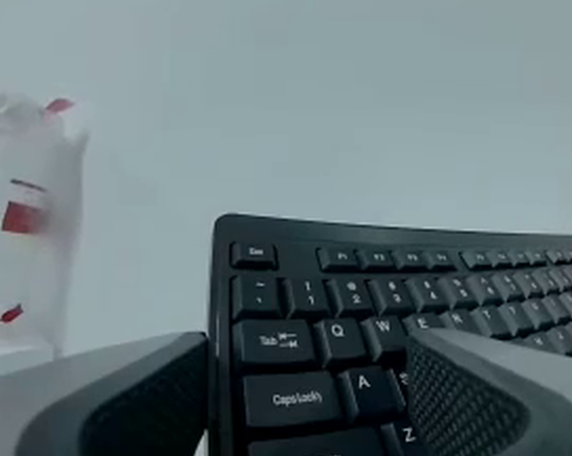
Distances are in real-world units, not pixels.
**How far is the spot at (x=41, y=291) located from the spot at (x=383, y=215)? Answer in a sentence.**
The spot at (x=383, y=215) lies at a distance from the spot at (x=41, y=291) of about 77.2cm.

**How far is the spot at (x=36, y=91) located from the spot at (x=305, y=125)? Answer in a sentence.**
The spot at (x=305, y=125) lies at a distance from the spot at (x=36, y=91) of about 83.1cm.

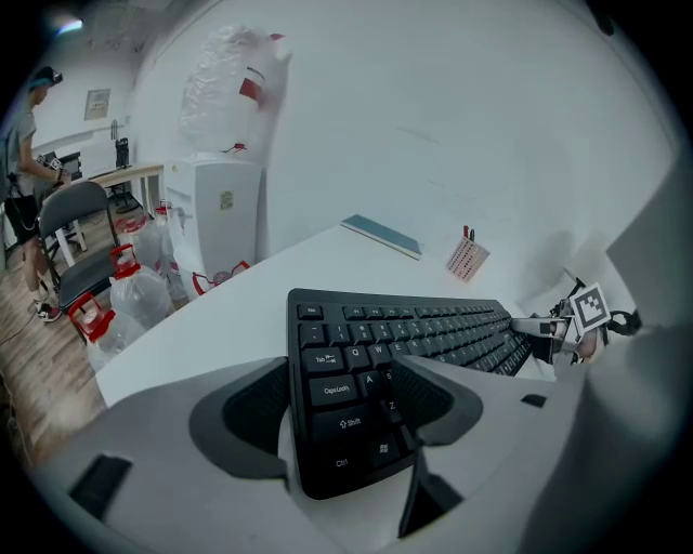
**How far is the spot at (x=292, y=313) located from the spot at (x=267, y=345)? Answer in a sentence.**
The spot at (x=267, y=345) lies at a distance from the spot at (x=292, y=313) of about 4.5cm.

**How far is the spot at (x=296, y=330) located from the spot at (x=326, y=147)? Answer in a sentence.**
The spot at (x=326, y=147) lies at a distance from the spot at (x=296, y=330) of about 57.9cm.

